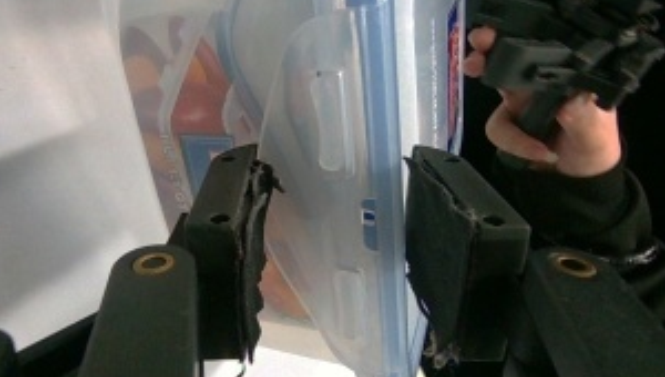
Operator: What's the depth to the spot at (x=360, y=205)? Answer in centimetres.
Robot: 9.9 cm
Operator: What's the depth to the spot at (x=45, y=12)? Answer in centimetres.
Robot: 13.0 cm
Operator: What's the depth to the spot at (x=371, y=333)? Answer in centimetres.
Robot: 11.3 cm
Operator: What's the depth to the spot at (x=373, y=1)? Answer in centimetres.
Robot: 8.4 cm
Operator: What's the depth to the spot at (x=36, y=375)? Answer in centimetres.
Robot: 6.2 cm
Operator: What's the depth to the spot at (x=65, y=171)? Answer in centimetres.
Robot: 12.3 cm
